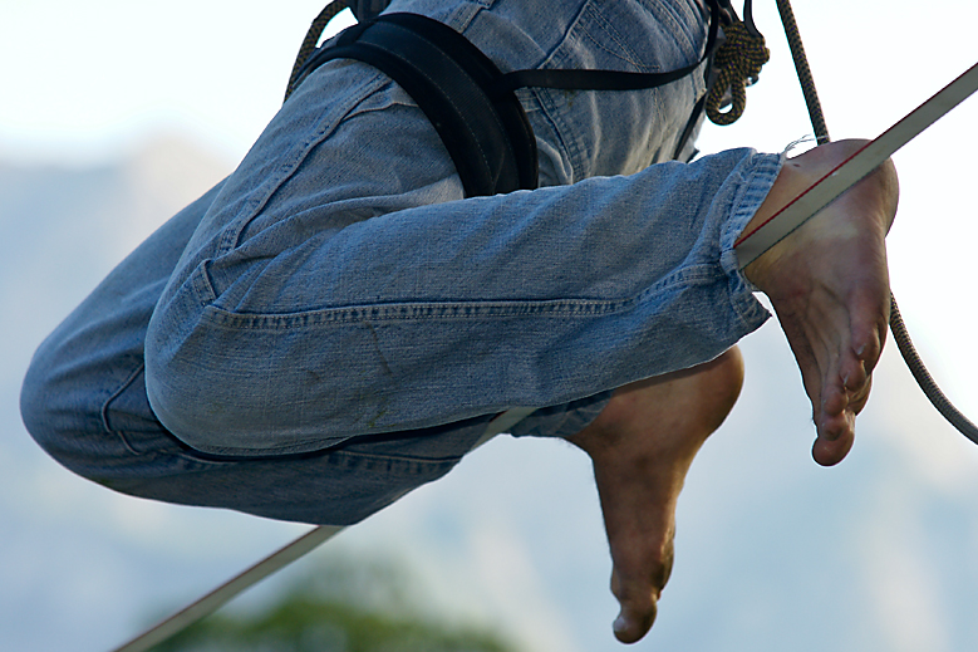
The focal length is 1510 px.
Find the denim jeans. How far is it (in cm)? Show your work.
Location: (411, 271)
Opposite edges: (72, 466), (699, 89)
Size in the image = √((699 - 72)² + (466 - 89)²) = 732 px
Actual size ≈ 44.4 cm
Depth = focal length · actual size / size in the image = 1510 · 44.4 / 732 = 91.6 cm
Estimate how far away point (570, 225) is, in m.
0.874
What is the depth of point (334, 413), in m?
0.909
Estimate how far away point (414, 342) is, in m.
0.881
